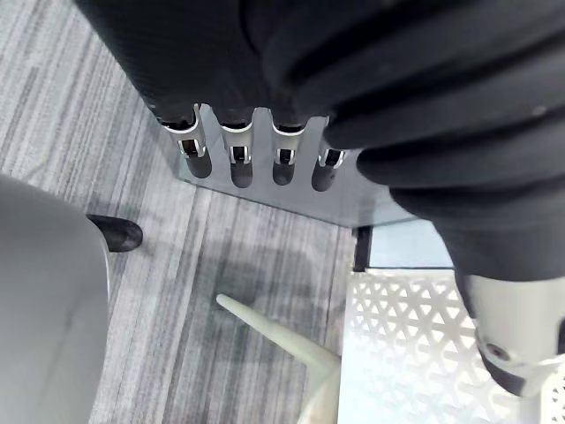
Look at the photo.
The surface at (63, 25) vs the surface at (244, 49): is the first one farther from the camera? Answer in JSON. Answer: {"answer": true}
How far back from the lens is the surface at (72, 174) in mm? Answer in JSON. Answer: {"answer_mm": 501}
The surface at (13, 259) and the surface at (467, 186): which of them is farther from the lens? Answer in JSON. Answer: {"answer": "surface at (13, 259)"}
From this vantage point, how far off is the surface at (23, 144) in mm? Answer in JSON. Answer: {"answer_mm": 473}
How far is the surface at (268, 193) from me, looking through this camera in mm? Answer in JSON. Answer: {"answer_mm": 639}
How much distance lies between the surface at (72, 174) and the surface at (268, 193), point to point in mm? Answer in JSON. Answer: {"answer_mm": 383}
